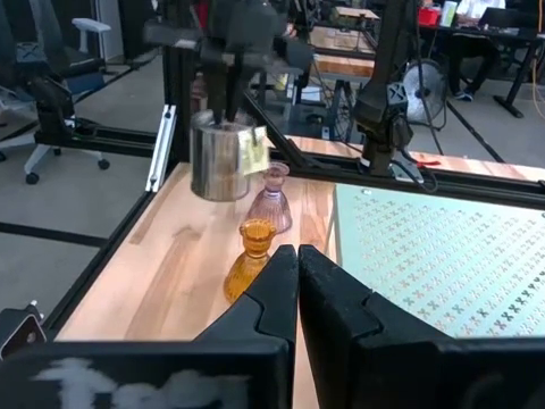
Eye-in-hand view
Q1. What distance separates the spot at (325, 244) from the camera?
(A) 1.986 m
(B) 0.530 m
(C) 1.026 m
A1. B

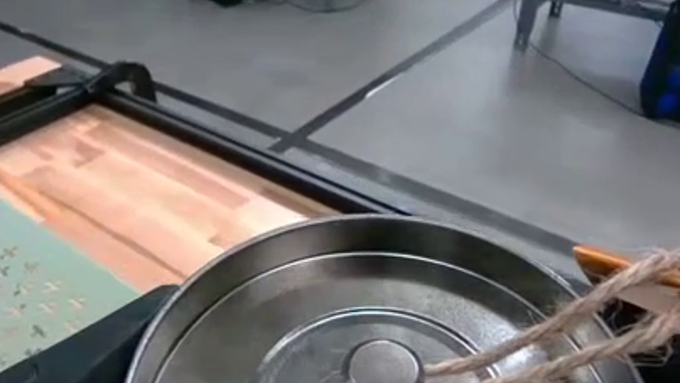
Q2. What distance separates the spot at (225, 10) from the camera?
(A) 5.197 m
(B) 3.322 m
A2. B

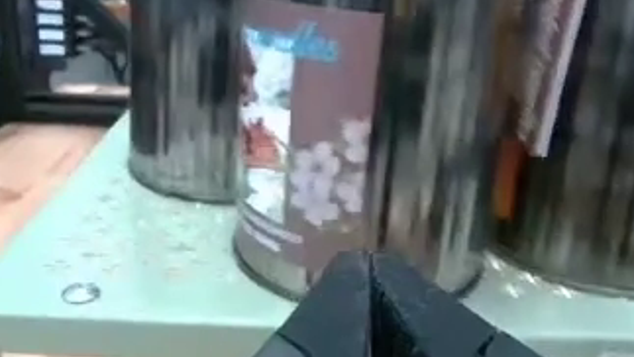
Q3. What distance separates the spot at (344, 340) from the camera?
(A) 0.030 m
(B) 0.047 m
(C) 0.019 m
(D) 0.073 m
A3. D

